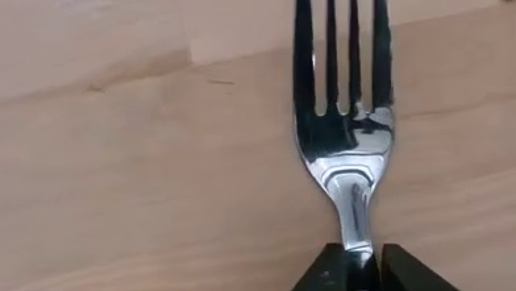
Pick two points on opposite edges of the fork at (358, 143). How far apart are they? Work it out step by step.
True span ≈ 2.4 cm
Opposite edges: (298, 145), (392, 142)
Apparent span = √((392 - 298)² + (145 - 142)²) = 94 px
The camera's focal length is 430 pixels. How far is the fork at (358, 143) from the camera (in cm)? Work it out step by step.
Distance = focal length × true span / apparent span = 430 × 2.4 / 94 = 11.0 cm
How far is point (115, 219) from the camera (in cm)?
10.8
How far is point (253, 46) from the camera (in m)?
0.12
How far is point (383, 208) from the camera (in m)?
0.11
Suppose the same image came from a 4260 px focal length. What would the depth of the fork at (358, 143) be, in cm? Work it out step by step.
Distance = focal length × true span / apparent span = 4260 × 2.4 / 94 = 108.8 cm
